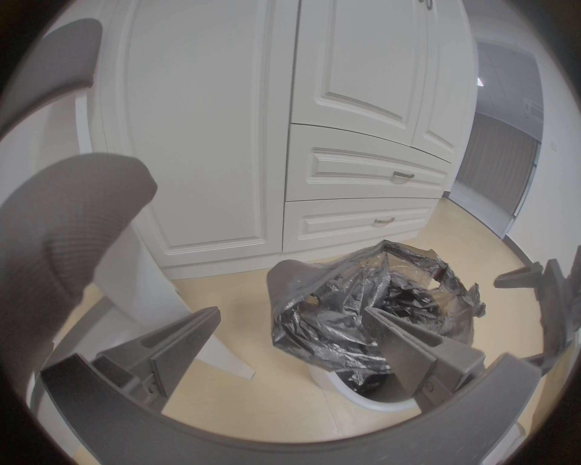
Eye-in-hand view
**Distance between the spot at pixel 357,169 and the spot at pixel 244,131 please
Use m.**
About 0.296m.

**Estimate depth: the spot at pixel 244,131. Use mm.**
268mm or so.

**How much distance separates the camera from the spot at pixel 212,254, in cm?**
The spot at pixel 212,254 sits about 42.5cm away.

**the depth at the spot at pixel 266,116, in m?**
0.261m from the camera.

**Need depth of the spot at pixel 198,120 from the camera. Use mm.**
The spot at pixel 198,120 sits about 229mm away.

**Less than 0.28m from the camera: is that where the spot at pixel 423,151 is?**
Nope

